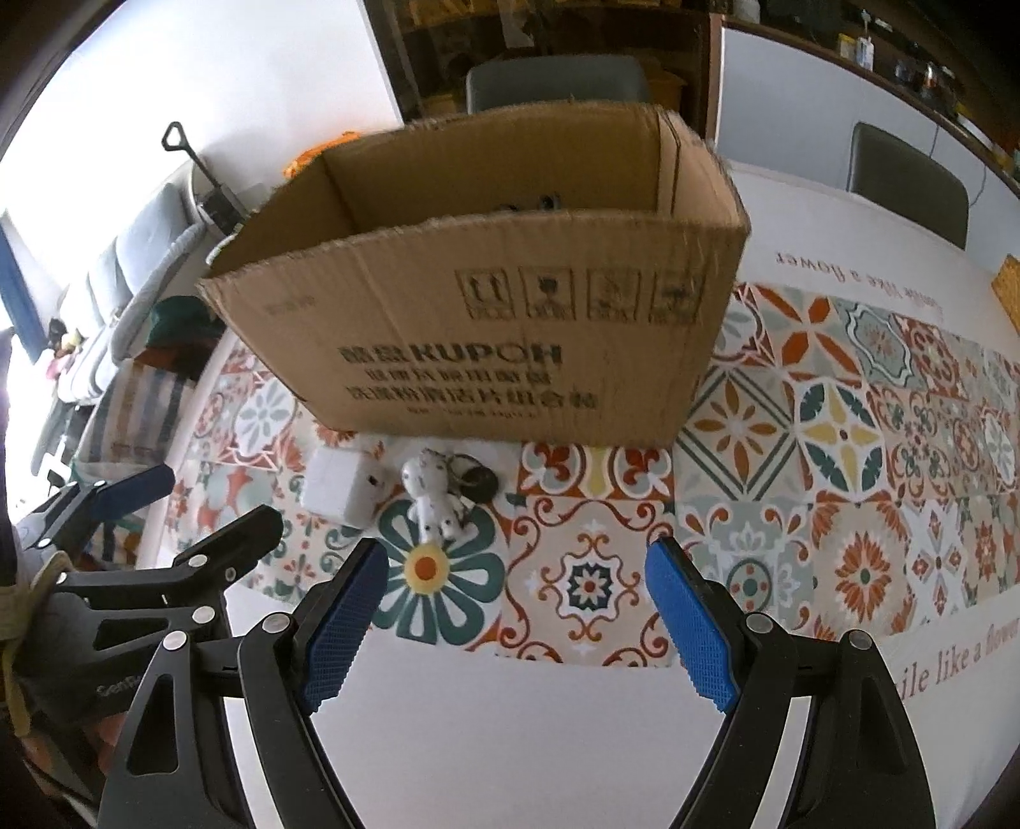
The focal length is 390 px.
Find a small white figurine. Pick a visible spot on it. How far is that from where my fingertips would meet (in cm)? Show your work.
Where the fingertips would meet: pixel (519, 547), depth ≈ 12.9 cm
Small white figurine: pixel (437, 507), depth ≈ 20.8 cm
Ahead = object depth − fingertip depth = 20.8 − 12.9 = 7.9 cm
Right of the fingertips ≈ -4.4 cm
Down from the fingertips ≈ 0.1 cm
Distance = √(ahead² + right² + down²) = √(7.9² + (-4.4)² + 0.1²) = 9.0 cm
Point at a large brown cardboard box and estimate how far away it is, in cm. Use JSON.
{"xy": [408, 306], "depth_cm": 13.9}
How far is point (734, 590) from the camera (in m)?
0.179
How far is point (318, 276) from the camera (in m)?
0.126
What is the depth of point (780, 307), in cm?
26.1
